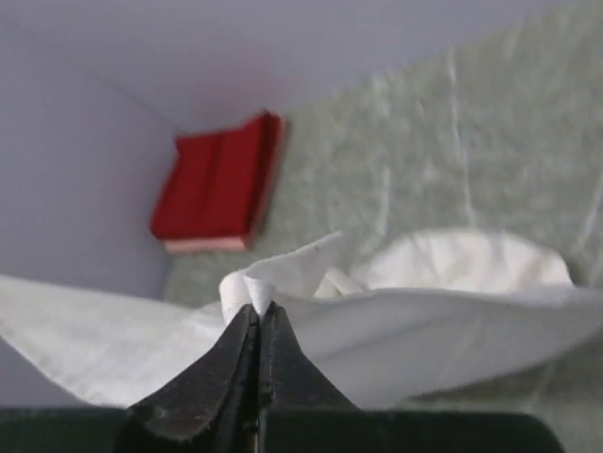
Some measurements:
Tell me the distance from the camera to pixel 65,84. Reply in plain English.
909 mm from the camera.

Give the range difference of pixel 12,20 relative to pixel 601,149. Reply in plain English.
That's about 340 mm.

Compute the depth of pixel 454,21 in camera coordinates. Reply in plain English.
The depth is 670 mm.

I'd like the distance from the camera to pixel 216,242. Reply in plain English.
Around 852 mm.

How far into the scene is pixel 38,146, counting from the camera? Reply in plain English.
Somewhere near 862 mm.

Between pixel 216,242 and pixel 65,84, how far is it? Reply in plain English.
Looks like 397 mm.

